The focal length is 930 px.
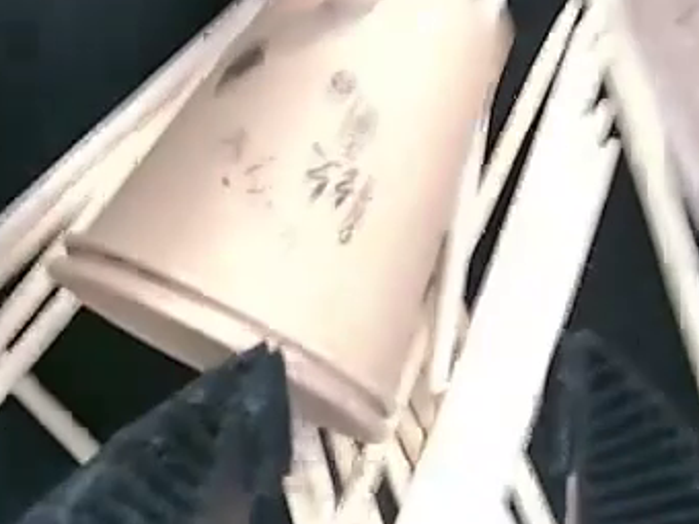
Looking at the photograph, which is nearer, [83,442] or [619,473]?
[619,473]

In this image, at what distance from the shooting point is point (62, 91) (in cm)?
23.1

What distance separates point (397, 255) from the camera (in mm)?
173

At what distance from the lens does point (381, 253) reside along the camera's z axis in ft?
0.56

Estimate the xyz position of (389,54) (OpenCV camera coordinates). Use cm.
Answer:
(0.8, -4.0, 17.7)

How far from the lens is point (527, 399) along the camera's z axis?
9.57 inches

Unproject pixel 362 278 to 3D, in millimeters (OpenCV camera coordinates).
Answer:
(2, 3, 166)

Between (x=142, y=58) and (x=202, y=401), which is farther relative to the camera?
(x=142, y=58)

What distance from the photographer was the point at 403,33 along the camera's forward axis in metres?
0.18

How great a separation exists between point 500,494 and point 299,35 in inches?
5.09

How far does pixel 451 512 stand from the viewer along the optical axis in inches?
9.37

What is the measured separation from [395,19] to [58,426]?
12.6 cm

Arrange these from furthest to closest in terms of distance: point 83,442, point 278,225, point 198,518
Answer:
point 83,442 → point 278,225 → point 198,518

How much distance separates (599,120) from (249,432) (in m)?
0.17

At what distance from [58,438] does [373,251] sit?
10.3cm

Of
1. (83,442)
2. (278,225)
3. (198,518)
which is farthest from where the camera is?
(83,442)

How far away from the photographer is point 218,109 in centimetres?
17.6

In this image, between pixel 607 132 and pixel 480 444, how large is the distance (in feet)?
0.30

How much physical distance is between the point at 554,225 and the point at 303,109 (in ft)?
0.33

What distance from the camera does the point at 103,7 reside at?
233 mm

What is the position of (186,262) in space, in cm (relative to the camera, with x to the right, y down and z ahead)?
(-2.7, 0.0, 15.6)

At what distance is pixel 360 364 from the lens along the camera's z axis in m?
0.16

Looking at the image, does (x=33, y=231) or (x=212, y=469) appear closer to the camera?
(x=212, y=469)
